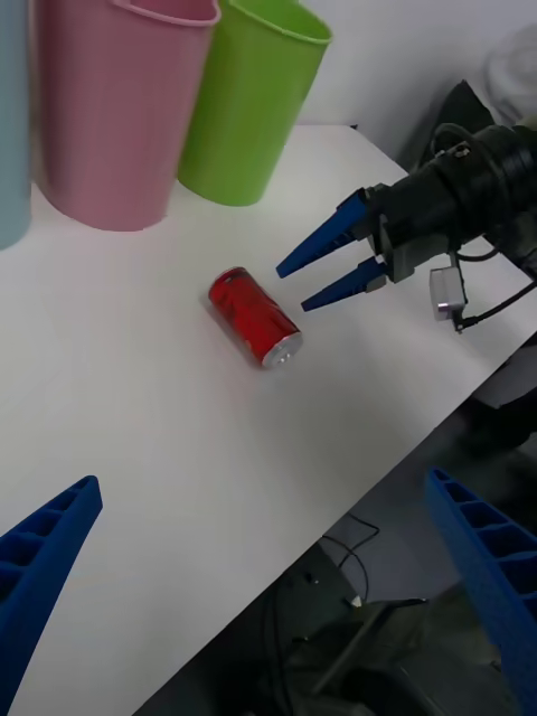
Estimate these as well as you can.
What's the z-distance of the spot at pixel (x=388, y=682) from the camera, in millimetres?
=> Looks like 444mm.
Is the spot at pixel (x=140, y=682) more than 160mm from where the picture was taken? (Y/N)
=> Y
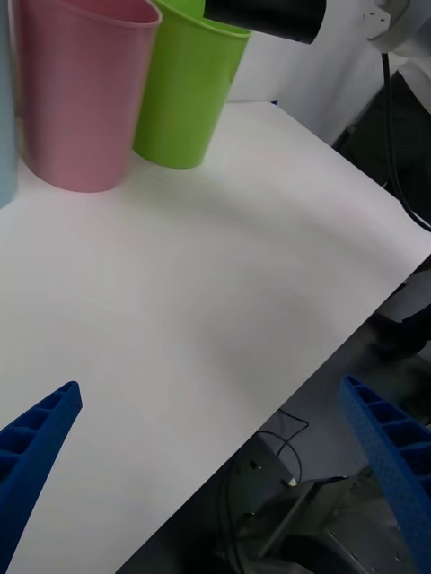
What's the z-distance of the spot at pixel (x=13, y=390) from the camera, in millimetres?
=> Looks like 322mm.
Is the spot at pixel (x=344, y=326) more than 980mm from where the picture was taken? (Y/N)
=> N
